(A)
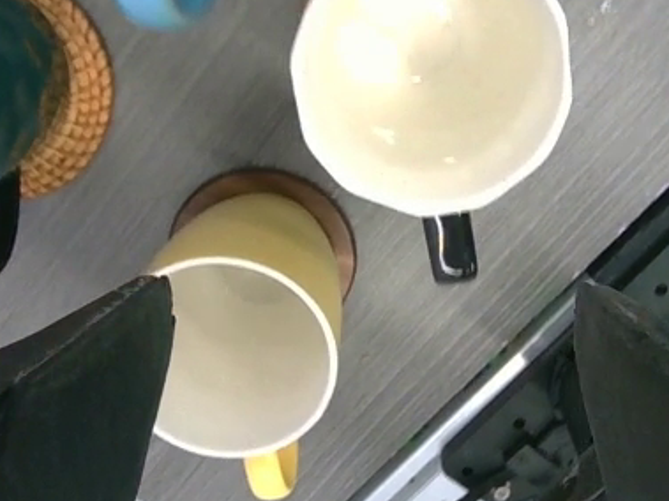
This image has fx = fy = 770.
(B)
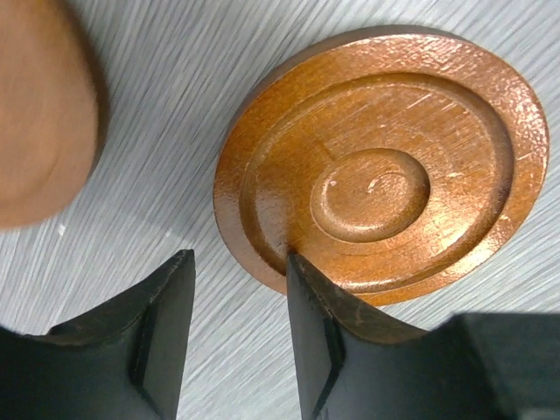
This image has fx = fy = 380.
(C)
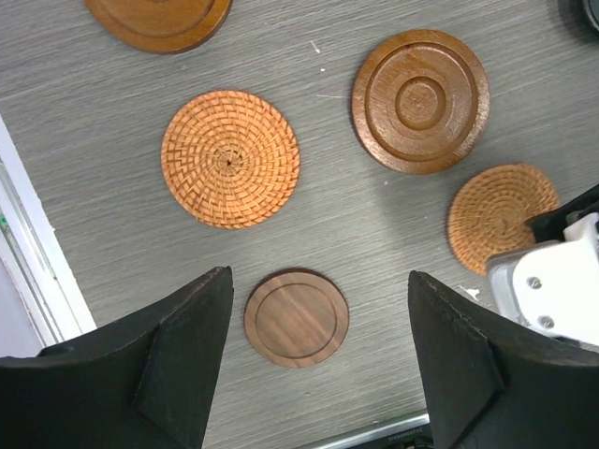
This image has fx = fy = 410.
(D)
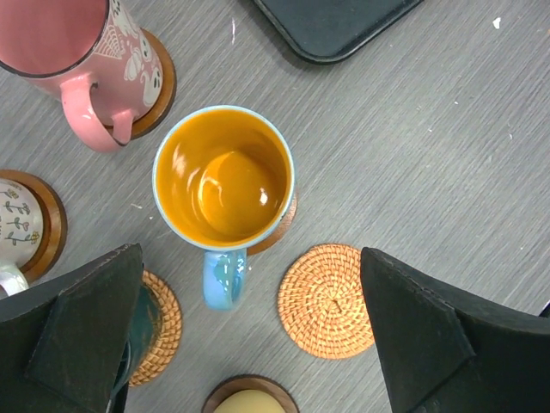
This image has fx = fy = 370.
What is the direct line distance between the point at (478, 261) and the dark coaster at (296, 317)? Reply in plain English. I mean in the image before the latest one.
About 16.5 cm.
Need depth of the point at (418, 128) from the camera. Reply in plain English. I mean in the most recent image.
Approximately 34.2 cm.
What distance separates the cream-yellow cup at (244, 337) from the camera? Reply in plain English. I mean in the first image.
I'd estimate 32.6 cm.
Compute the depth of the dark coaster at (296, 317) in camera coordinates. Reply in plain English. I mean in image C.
Looks like 34.8 cm.
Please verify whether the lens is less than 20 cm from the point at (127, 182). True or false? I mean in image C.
false
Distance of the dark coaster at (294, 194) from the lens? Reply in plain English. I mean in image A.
35.7 cm from the camera.
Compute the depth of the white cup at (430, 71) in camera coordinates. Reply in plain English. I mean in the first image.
Around 31.9 cm.
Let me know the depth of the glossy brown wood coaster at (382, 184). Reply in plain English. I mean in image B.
13.6 cm or so.
